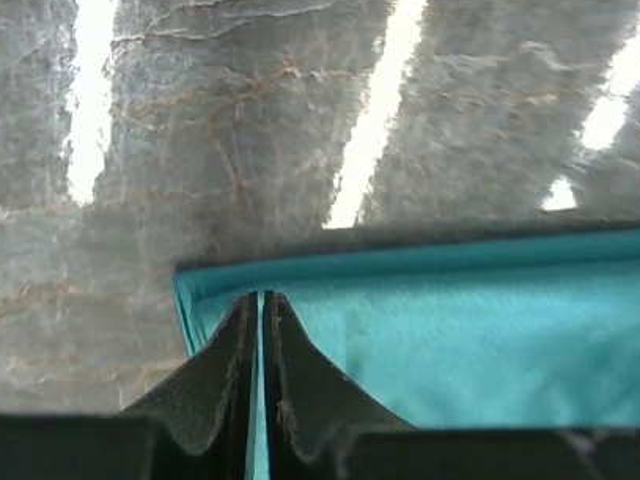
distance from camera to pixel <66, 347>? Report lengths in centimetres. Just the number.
17.6
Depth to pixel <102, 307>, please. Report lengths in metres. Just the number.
0.169
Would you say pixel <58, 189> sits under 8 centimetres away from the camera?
nope
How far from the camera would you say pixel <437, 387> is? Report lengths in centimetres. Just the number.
20.1
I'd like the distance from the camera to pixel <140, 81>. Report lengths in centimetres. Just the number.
13.4
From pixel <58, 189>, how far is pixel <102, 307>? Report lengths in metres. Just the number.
0.039
